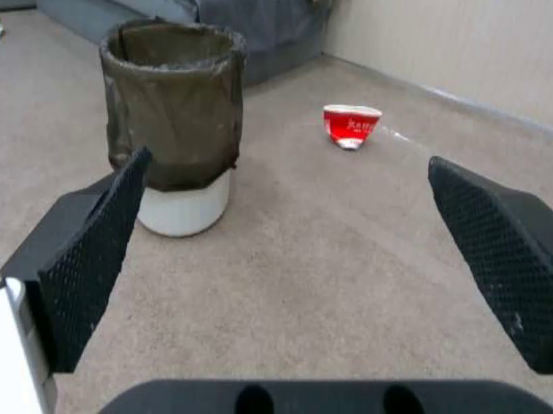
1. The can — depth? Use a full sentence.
From the viewpoint of this photo, the can is 519mm away.
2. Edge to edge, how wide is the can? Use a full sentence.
The estimated width of the can is 236mm.
